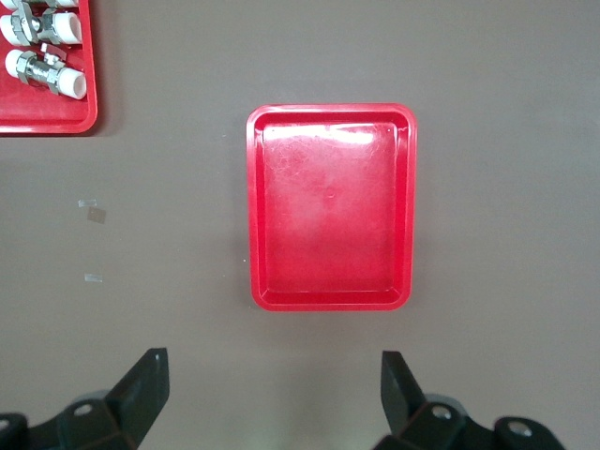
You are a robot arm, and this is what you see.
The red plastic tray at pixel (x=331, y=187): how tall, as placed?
3.0 cm
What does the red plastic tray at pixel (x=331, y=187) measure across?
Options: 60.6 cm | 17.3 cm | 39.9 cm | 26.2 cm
26.2 cm
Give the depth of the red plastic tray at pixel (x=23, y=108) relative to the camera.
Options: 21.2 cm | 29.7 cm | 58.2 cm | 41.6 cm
58.2 cm
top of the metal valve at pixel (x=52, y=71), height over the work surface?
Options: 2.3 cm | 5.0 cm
5.0 cm
